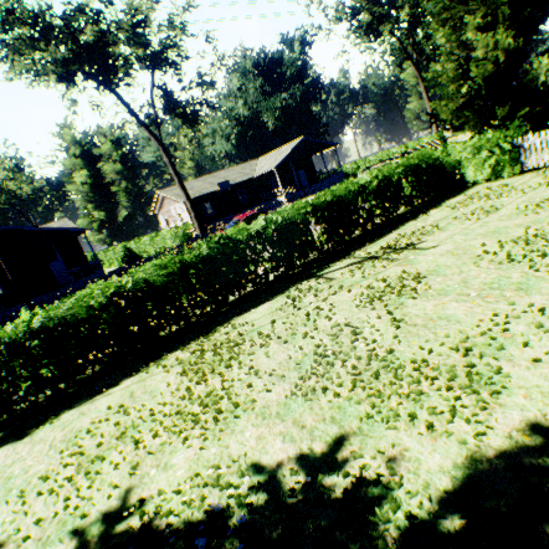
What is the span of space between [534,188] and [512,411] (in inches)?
436

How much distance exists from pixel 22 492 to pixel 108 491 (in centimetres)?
179

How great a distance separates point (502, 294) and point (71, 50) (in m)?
32.0

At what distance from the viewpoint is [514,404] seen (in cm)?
409

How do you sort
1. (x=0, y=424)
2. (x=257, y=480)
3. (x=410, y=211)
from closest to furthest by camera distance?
1. (x=257, y=480)
2. (x=0, y=424)
3. (x=410, y=211)

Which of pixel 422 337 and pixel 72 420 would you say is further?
pixel 72 420

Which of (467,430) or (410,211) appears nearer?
(467,430)

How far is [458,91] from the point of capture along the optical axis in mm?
19916

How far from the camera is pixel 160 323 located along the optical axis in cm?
1065

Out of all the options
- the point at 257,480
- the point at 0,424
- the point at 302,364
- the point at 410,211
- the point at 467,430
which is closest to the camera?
the point at 467,430

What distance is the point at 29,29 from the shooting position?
2755 cm

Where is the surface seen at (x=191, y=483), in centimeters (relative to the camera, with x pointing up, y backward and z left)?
(-255, -472, 100)

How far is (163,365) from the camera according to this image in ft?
29.3

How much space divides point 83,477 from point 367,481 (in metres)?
4.30

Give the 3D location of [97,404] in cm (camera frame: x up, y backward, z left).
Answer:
(-274, -829, 372)

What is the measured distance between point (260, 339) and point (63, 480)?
4.25 meters

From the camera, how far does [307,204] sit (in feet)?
45.1

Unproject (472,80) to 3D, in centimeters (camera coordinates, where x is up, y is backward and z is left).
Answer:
(938, -1961, -962)

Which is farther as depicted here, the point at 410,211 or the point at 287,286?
the point at 410,211

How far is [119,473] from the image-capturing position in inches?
216

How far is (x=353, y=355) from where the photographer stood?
6366 mm

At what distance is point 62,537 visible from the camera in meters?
4.62

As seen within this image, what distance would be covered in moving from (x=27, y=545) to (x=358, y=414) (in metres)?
4.31
